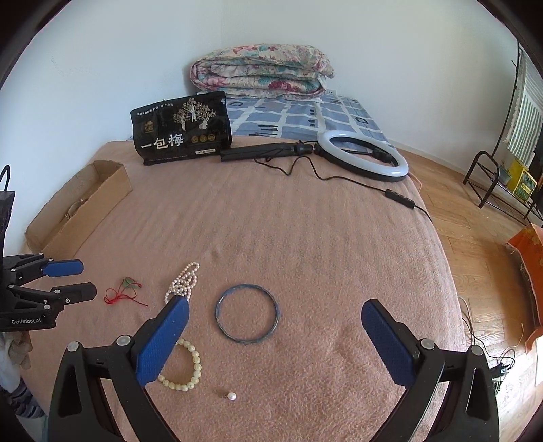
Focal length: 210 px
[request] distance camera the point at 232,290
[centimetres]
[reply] Its depth is about 23.8 centimetres.
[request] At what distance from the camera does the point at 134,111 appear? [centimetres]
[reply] That's 34.0 centimetres.
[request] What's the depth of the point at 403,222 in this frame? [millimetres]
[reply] Maybe 328 millimetres.
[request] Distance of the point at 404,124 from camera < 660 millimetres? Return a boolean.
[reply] False
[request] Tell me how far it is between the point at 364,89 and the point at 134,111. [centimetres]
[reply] That's roughly 149.6 centimetres.
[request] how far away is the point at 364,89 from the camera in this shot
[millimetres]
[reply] The point at 364,89 sits about 1140 millimetres away.
